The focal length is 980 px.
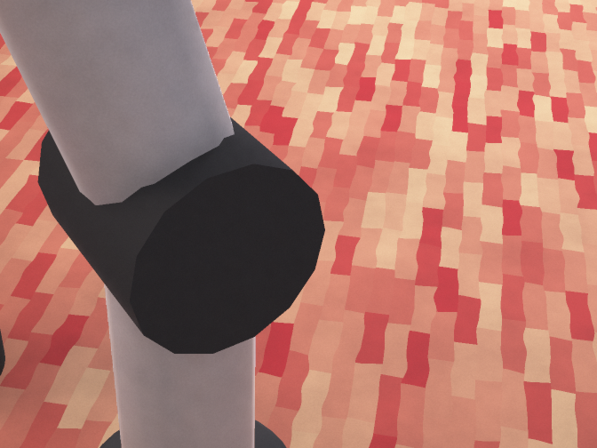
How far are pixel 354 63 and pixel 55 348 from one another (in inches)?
17.42

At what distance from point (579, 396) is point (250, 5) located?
1.949 feet

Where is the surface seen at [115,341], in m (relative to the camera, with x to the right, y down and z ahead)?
(-0.073, 0.047, 0.389)

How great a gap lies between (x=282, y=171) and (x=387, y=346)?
0.281 metres

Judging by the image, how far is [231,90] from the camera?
33.81 inches

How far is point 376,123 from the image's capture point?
818 mm

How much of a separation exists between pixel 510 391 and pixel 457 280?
10.3cm

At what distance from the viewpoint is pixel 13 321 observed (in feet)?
1.969

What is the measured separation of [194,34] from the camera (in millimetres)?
313

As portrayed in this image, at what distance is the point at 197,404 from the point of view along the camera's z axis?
0.392 m

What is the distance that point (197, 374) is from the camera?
1.256 ft

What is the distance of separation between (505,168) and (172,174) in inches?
19.13

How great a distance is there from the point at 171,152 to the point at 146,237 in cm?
2.9

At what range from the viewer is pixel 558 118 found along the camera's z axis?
83.4 cm

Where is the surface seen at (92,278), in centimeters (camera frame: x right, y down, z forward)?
(-13.4, 3.5, 63.7)

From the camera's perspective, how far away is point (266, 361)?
1.896 ft

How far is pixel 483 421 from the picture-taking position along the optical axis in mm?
544

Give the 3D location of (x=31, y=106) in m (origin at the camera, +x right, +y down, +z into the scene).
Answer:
(-0.225, -0.099, 0.824)
